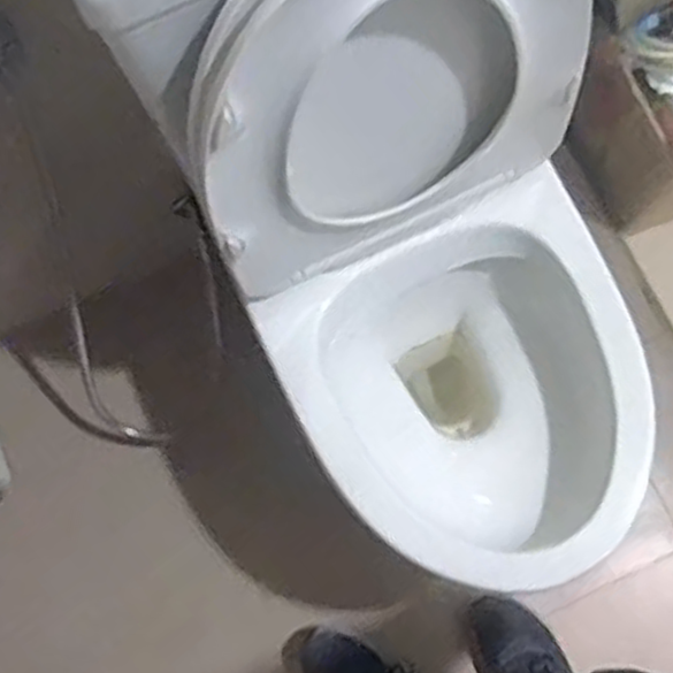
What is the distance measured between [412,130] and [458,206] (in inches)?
7.11

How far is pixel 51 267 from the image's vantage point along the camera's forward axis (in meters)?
1.249

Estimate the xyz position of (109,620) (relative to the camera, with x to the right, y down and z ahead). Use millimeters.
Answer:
(-400, 504, 1475)

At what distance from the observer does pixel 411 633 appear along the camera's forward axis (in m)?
1.214

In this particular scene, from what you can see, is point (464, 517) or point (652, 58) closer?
point (464, 517)

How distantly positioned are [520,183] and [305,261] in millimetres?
255

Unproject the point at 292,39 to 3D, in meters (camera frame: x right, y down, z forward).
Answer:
(-0.031, -0.213, 0.620)

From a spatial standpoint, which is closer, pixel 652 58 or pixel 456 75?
pixel 456 75

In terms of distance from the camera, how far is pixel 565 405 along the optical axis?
0.971m

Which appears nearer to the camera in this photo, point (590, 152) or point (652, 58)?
point (652, 58)

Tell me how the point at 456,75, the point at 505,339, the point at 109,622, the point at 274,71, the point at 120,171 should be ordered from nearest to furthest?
the point at 274,71 < the point at 456,75 < the point at 505,339 < the point at 120,171 < the point at 109,622

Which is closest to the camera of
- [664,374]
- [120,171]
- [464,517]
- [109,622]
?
[464,517]

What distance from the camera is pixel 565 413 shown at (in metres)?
0.970

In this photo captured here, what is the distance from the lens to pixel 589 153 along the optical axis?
136.0 cm

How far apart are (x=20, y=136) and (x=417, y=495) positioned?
68.9cm

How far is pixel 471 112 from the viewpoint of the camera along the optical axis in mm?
778

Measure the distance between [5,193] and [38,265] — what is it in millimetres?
119

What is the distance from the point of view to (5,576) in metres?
1.456

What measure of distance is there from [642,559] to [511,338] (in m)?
0.467

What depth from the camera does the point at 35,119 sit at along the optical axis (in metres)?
1.105

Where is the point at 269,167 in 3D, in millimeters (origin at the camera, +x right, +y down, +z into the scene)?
(-54, -136, 694)

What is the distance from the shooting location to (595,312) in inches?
36.31

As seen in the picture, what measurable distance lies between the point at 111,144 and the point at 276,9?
616 millimetres
